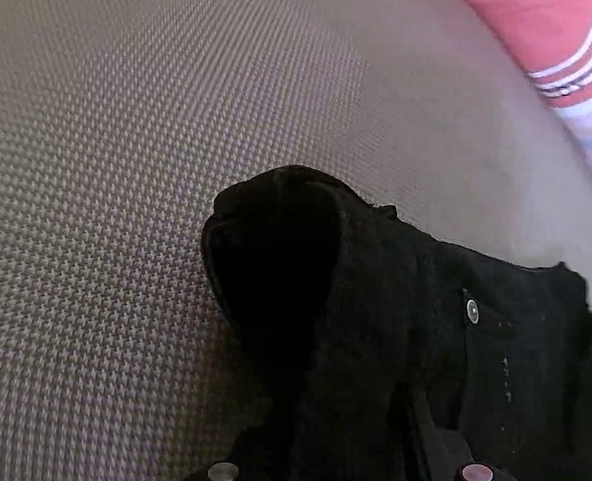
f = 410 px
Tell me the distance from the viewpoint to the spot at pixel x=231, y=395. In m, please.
I'd say 0.118 m.

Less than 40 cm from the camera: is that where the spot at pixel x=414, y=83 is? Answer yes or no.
yes

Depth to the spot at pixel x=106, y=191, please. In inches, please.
4.6 in from the camera.

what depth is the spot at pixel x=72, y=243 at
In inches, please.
I'd estimate 4.1 in.

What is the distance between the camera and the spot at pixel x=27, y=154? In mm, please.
Approximately 103 mm.

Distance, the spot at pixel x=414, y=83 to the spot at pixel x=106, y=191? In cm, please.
Roughly 20.5 cm in a straight line.

